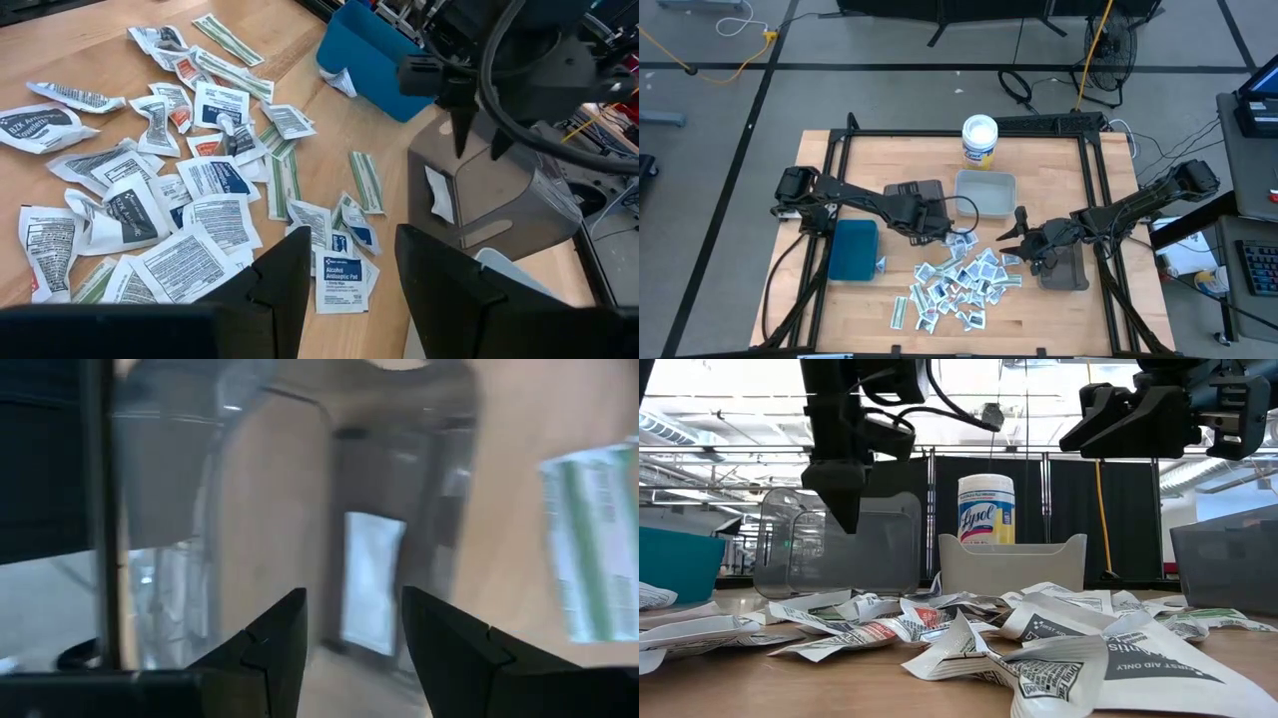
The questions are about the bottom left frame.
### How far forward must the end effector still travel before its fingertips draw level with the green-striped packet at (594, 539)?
3.7 centimeters

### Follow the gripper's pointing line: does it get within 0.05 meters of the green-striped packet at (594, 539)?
no

